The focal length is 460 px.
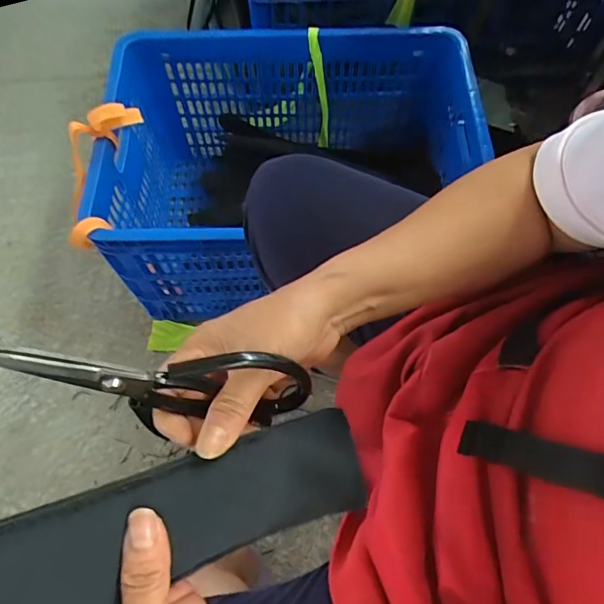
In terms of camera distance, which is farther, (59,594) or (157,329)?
(157,329)

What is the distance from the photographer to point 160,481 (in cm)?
24.5

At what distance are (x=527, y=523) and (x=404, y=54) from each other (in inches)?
30.36

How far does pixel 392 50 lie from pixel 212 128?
37.4 centimetres

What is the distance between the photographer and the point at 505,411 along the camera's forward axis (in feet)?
1.035

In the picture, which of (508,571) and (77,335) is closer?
(508,571)

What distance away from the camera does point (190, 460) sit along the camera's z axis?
25.1 centimetres

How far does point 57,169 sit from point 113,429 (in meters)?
0.611

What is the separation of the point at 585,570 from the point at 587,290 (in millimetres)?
191

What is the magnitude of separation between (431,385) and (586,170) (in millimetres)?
194

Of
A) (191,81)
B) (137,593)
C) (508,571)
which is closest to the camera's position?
(137,593)

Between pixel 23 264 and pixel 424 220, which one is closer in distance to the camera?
pixel 424 220

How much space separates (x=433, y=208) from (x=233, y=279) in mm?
467

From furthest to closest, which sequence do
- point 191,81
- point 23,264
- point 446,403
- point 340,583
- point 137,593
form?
point 23,264
point 191,81
point 446,403
point 340,583
point 137,593

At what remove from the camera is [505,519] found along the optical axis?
10.99 inches

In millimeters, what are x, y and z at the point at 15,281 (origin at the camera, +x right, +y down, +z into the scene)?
(-560, -41, 907)

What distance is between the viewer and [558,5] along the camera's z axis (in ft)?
3.591

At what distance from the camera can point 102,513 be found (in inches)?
9.10

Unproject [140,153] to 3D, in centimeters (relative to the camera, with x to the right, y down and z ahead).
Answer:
(-28.4, -26.2, 81.6)

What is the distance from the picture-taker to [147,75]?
0.823 meters

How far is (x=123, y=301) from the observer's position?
0.913 metres

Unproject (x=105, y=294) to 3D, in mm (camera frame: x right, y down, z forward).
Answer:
(-382, -15, 903)

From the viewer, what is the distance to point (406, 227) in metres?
0.342
